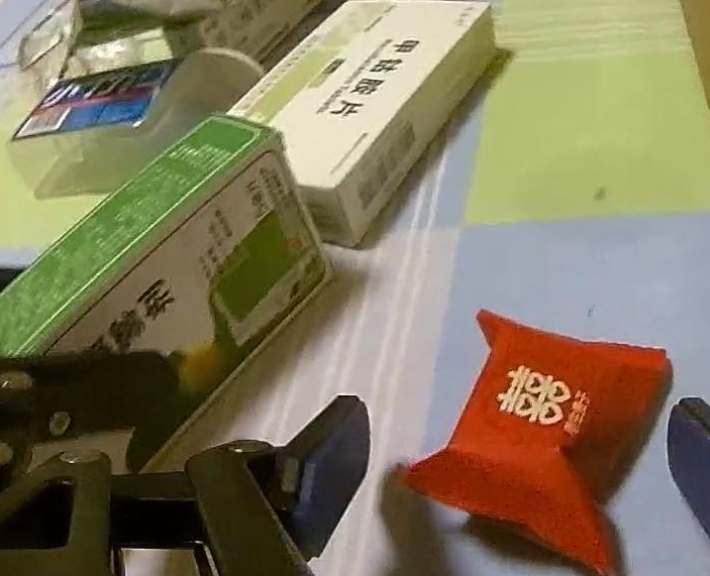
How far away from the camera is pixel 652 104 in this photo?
9.61 inches

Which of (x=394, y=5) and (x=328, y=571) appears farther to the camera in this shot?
(x=394, y=5)

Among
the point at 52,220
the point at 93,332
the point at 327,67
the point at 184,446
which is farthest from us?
the point at 52,220

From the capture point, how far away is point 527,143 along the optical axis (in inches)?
9.76

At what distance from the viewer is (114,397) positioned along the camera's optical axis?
6.54 inches

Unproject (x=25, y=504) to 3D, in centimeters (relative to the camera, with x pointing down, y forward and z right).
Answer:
(2.6, 8.1, -4.0)

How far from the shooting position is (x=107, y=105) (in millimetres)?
291

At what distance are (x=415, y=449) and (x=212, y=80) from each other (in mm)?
192

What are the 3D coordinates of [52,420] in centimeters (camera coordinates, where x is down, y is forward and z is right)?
(2.7, 14.6, -6.3)

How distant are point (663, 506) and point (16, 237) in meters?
0.268

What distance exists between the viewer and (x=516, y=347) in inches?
5.72

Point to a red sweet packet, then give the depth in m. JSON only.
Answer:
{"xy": [541, 443], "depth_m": 0.132}

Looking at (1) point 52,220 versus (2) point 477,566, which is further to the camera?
(1) point 52,220

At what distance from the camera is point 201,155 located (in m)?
0.193

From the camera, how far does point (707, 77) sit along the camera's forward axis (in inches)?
8.91

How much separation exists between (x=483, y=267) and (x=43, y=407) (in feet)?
0.417

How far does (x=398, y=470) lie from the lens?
178mm

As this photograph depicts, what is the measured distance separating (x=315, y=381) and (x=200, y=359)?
1.25 inches

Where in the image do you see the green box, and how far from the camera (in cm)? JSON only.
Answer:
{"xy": [147, 241], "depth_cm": 17.6}
